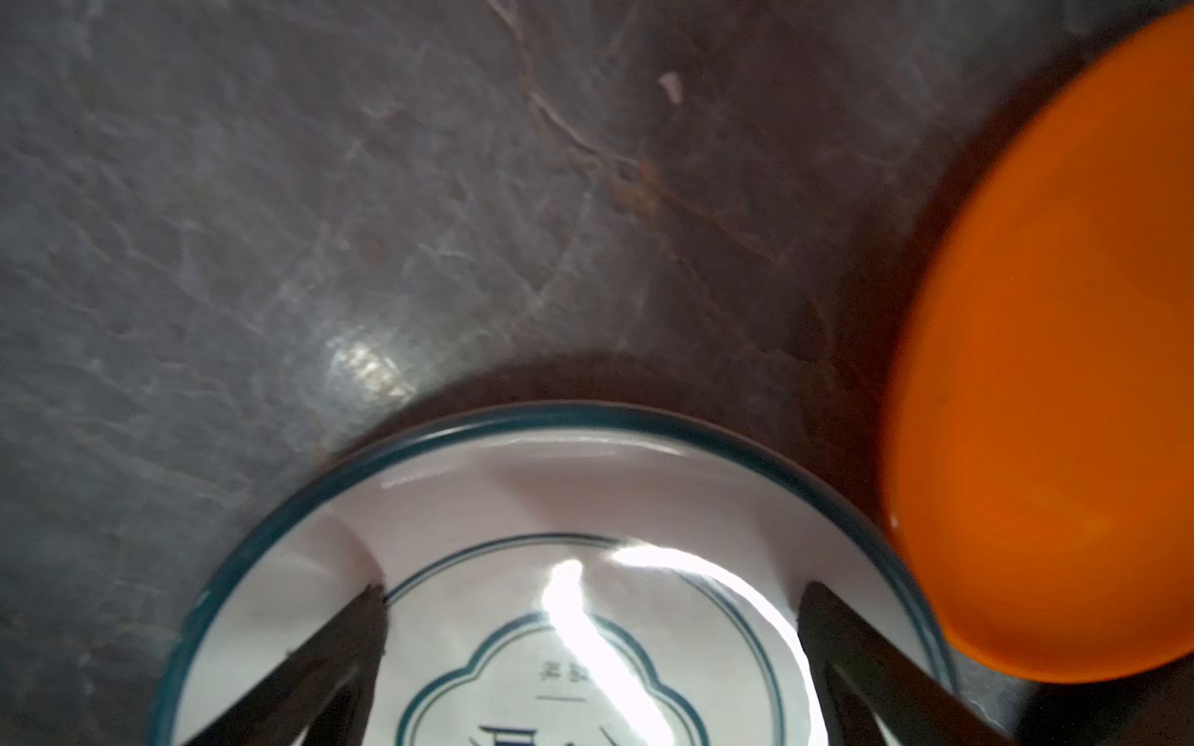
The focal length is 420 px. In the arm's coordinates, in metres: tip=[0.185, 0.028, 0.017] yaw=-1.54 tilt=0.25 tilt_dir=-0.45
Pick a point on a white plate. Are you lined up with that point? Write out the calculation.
White plate: pixel (594, 550)
Where the gripper would land: (588, 603)
Offset right in the image ≈ 0.001 m
Offset up in the image ≈ 0.013 m
Image right, in the arm's axes = (cos(yaw), sin(yaw)) = (cos(-1.54), sin(-1.54)) = (0.031, -1.000)
Image up, in the arm's axes = (-sin(yaw), cos(yaw)) = (1.000, 0.031)
Move = offset right × image right + offset up × image up = 0.001 × (0.031, -1.000) + 0.013 × (1.000, 0.031) = (0.013, -0.001) m
New position = tip + move = (0.185, 0.028) + (0.013, -0.001) = (0.198, 0.027) m
Distance to move = √(0.013² + (-0.001)²) = 0.013 m
Lined up (within 0.02 m)? 0.013 < 0.02, so yes
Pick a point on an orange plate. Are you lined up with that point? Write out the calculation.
Orange plate: pixel (1038, 444)
Where the gripper would land: (588, 603)
Offset right in the image ≈ 0.115 m
Offset up in the image ≈ 0.029 m
Image right, in the arm's axes = (cos(yaw), sin(yaw)) = (cos(-1.54), sin(-1.54)) = (0.031, -1.000)
Image up, in the arm's axes = (-sin(yaw), cos(yaw)) = (1.000, 0.031)
Move = offset right × image right + offset up × image up = 0.115 × (0.031, -1.000) + 0.029 × (1.000, 0.031) = (0.033, -0.114) m
New position = tip + move = (0.185, 0.028) + (0.033, -0.114) = (0.218, -0.086) m
Distance to move = √(0.033² + (-0.114)²) = 0.119 m
Lined up (within 0.02 m)? 0.119 ≥ 0.02, so no
